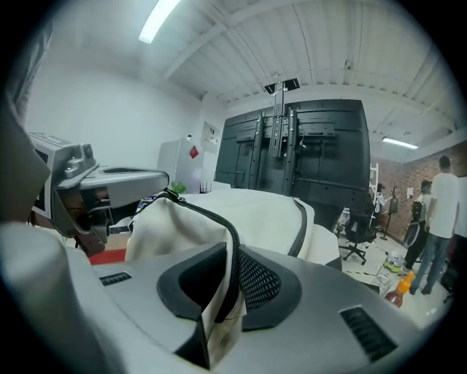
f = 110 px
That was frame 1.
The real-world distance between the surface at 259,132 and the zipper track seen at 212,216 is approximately 0.70 m.
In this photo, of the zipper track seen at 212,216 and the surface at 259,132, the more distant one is the surface at 259,132.
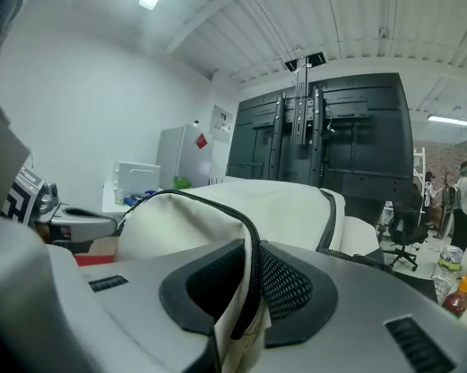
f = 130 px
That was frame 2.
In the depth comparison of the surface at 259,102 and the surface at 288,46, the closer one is the surface at 259,102.
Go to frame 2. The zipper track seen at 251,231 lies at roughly 0.12 m from the camera.
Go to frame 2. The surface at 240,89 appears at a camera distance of 2.52 m.
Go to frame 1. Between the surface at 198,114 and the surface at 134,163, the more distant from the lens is the surface at 198,114.
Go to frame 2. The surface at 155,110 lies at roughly 1.70 m from the camera.
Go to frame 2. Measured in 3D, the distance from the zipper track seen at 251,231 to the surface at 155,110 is 2.28 m.
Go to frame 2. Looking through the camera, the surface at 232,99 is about 2.44 m away.
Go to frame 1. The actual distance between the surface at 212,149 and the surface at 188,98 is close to 1.29 m.
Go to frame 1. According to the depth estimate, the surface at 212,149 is 2.47 m from the camera.
